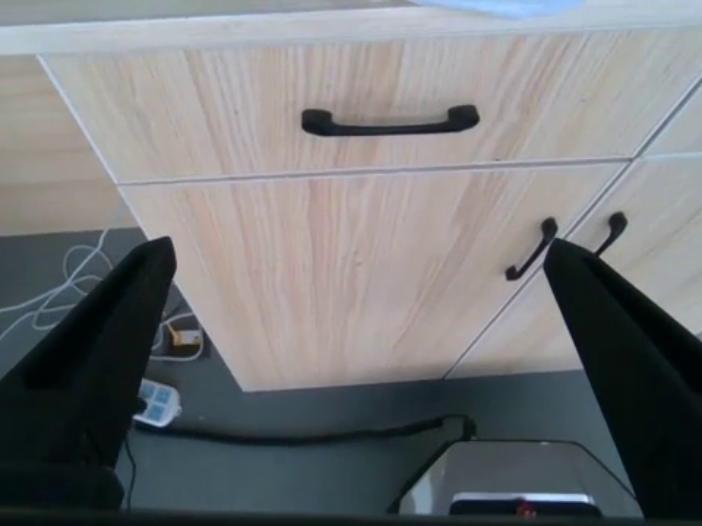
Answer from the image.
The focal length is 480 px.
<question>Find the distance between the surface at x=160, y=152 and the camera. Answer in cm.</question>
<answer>36.3</answer>
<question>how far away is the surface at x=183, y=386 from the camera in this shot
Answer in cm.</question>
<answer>104.0</answer>
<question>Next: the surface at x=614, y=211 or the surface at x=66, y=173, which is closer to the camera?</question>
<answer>surface at x=614, y=211</answer>
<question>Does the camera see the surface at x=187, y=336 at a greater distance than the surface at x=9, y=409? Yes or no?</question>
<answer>Yes</answer>
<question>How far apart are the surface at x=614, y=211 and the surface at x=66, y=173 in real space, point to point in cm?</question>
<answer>100.5</answer>
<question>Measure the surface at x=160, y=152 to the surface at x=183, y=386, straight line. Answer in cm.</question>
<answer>79.3</answer>
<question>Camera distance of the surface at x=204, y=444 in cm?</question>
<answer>99.5</answer>
